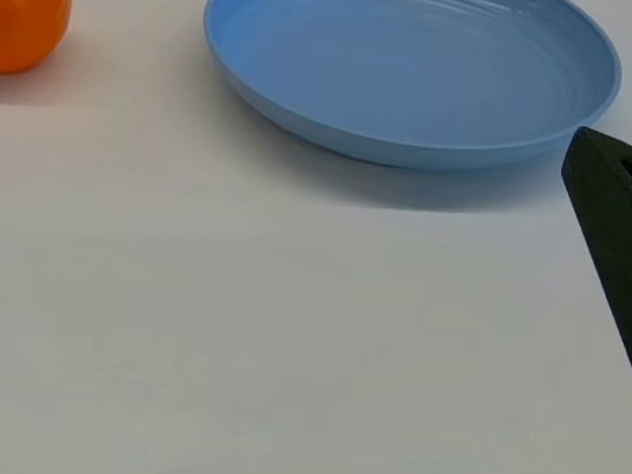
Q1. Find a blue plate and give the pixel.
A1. (412, 52)

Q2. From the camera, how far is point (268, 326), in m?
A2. 0.278

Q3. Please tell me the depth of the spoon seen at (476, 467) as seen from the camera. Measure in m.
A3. Not in the image.

